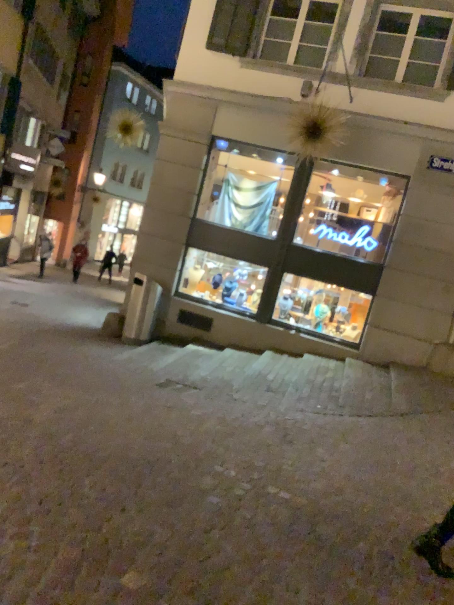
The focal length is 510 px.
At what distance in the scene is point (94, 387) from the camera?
5.00m

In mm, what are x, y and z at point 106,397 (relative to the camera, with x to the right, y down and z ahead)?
(-1127, 951, 4773)

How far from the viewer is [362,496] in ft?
11.1

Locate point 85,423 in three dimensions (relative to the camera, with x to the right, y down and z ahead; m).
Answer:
(-1.10, 0.99, 3.96)

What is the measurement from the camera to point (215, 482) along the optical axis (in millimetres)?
3252

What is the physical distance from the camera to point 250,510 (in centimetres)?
292

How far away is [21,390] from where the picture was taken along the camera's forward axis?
175 inches

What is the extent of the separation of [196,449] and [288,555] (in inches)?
55.7

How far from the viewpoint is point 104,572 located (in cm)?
214

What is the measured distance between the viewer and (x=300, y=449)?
4180mm

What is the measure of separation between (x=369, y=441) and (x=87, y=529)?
295 centimetres

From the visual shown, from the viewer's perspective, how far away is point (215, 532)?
2607 mm

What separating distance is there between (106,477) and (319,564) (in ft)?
4.36

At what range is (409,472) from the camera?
3980 millimetres

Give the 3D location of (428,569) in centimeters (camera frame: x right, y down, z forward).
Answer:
(101, 138, 255)
